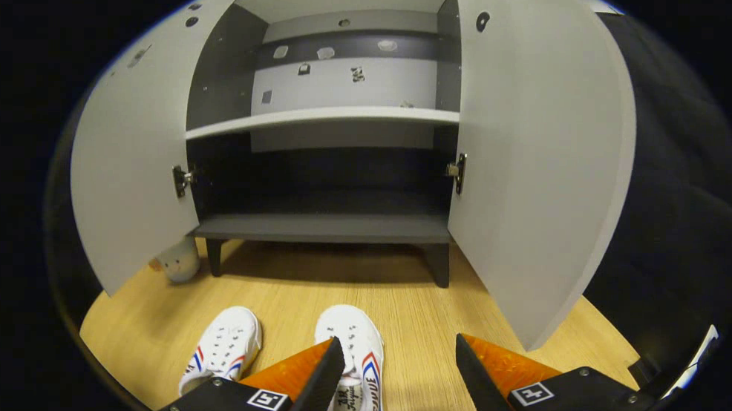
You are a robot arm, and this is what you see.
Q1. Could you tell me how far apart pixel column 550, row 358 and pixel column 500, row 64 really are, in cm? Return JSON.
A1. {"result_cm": 45.3}

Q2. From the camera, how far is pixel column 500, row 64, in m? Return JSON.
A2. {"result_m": 0.169}

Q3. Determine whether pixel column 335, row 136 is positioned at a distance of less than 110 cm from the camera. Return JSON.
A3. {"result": true}

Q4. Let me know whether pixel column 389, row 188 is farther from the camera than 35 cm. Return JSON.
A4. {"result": true}

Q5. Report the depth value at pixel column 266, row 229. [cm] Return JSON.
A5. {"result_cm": 37.7}

